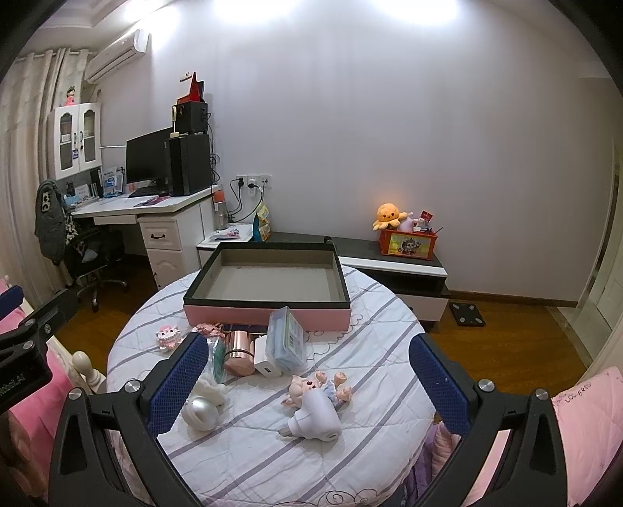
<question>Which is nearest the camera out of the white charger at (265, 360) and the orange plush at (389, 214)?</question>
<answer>the white charger</answer>
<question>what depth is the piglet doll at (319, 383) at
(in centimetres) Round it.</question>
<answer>27 centimetres</answer>
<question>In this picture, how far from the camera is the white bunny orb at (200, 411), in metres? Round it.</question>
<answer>0.21 metres</answer>
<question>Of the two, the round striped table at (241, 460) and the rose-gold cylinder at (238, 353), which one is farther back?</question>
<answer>the rose-gold cylinder</answer>
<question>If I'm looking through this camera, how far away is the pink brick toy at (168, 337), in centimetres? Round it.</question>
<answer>33 centimetres</answer>
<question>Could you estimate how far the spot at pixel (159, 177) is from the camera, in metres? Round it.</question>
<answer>1.41 metres</answer>
